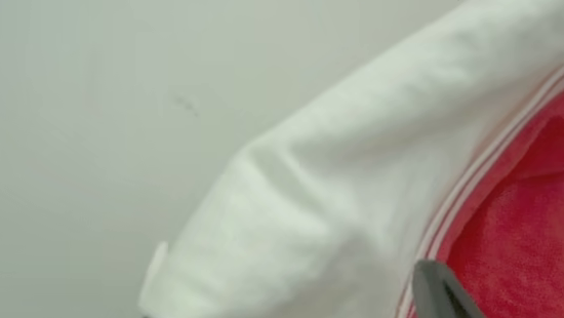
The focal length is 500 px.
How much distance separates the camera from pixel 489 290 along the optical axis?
14.1 centimetres

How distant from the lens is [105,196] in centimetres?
57.4

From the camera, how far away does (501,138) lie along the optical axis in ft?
0.391

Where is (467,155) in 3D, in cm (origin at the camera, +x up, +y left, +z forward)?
(0.1, -4.3, 11.7)

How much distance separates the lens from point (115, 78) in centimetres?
54.4

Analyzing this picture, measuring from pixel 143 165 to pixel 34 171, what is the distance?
4.68 inches

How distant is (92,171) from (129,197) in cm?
5.7

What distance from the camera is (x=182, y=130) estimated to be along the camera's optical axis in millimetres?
617

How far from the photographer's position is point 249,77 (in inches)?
25.94

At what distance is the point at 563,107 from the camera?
4.96 inches

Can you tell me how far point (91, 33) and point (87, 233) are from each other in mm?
215

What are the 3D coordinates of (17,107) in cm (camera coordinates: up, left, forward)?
(4.7, 24.7, 48.8)

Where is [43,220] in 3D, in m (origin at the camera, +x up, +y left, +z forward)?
(-0.065, 0.252, 0.533)

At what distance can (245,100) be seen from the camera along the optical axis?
26.20 inches

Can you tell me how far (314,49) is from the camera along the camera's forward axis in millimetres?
720
